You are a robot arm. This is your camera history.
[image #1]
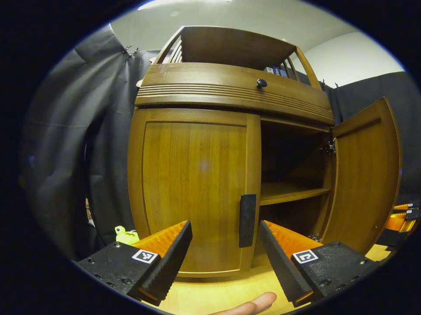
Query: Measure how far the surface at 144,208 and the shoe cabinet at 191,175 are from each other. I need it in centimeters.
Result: Approx. 12.5 cm
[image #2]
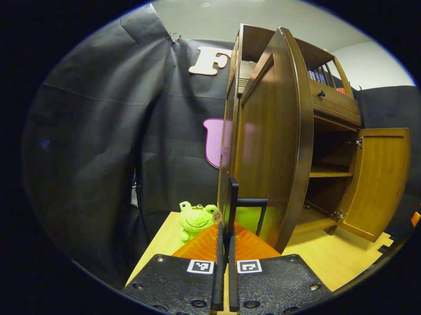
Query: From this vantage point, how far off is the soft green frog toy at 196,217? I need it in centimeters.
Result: Approx. 43.2 cm
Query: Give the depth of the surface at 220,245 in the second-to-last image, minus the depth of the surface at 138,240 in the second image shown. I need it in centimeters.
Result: -29.3 cm
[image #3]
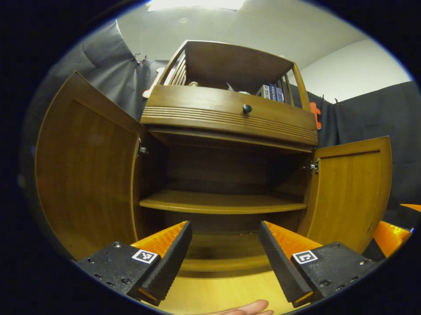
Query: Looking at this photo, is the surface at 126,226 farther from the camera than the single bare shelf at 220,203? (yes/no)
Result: No
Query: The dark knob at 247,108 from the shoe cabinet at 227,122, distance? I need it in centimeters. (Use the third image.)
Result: Approx. 7.0 cm
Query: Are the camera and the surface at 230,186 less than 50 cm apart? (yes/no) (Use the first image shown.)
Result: Yes
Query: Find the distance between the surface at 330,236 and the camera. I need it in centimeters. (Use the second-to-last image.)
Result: Approx. 38.5 cm
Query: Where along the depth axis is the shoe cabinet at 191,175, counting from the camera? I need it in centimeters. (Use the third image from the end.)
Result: Approx. 25.9 cm
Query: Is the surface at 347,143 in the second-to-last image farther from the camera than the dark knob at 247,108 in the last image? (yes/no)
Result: Yes
